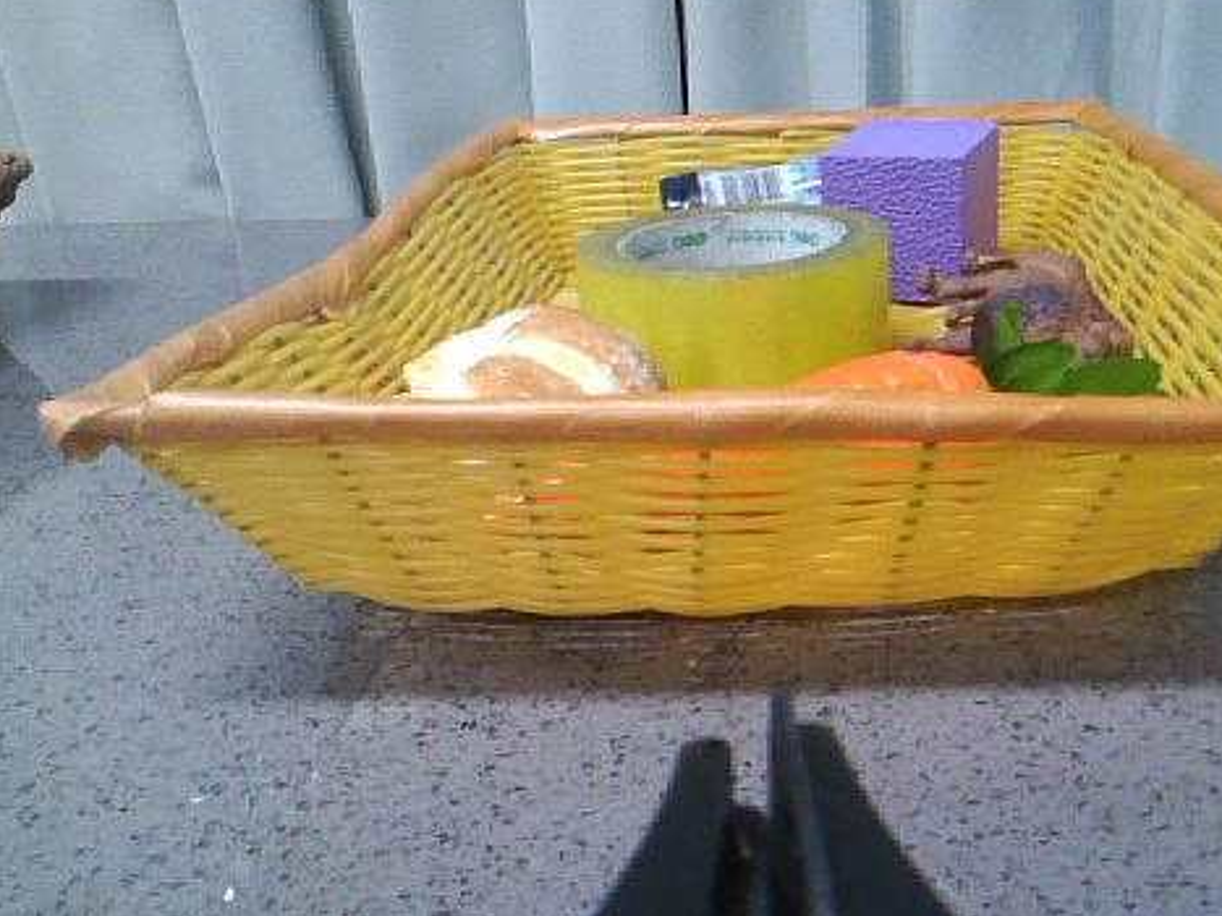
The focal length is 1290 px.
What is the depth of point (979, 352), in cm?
44.5
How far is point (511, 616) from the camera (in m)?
0.332
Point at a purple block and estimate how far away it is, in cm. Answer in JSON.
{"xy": [917, 181], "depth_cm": 50.7}
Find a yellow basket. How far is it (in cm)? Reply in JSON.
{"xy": [747, 524], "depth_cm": 27.4}
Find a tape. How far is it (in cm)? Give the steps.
Pixel: (733, 291)
Opposite edges: (581, 303), (889, 288)
Apparent size = √((889 − 581)² + (303 − 288)²) = 308 px
Real size ≈ 10.4 cm
Distance = focal length × real size / apparent size = 1290 × 10.4 / 308 = 43.6 cm
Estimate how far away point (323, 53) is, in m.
0.749
